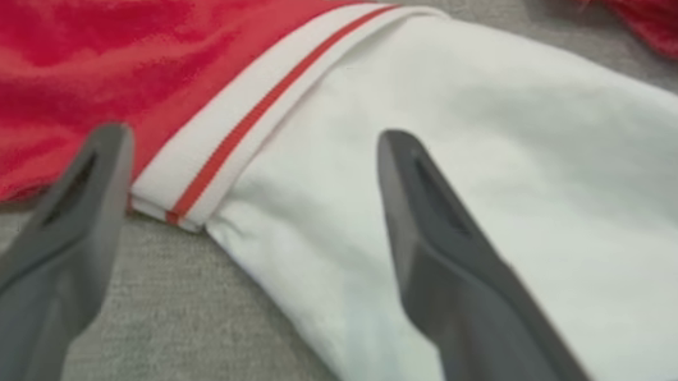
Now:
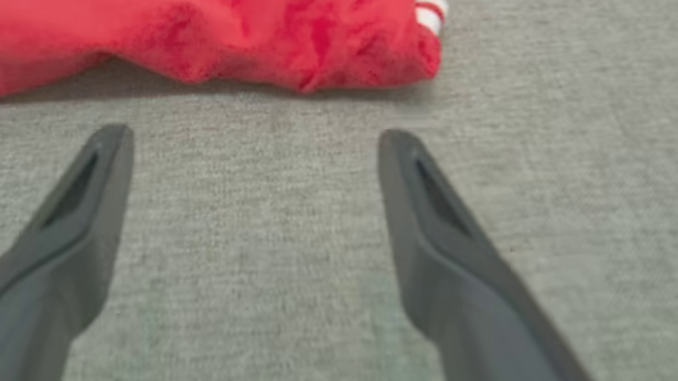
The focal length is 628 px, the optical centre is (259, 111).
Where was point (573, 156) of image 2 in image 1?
hidden
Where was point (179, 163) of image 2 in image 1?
hidden
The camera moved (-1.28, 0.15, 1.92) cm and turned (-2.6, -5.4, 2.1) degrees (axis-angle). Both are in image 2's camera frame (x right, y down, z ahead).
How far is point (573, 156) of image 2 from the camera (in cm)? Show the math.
Match in image 1: hidden, so can't triangulate
Depth by eye ≈ 14.0 cm
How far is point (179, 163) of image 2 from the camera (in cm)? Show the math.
Match in image 1: hidden, so can't triangulate
Depth by eye ≈ 15.2 cm
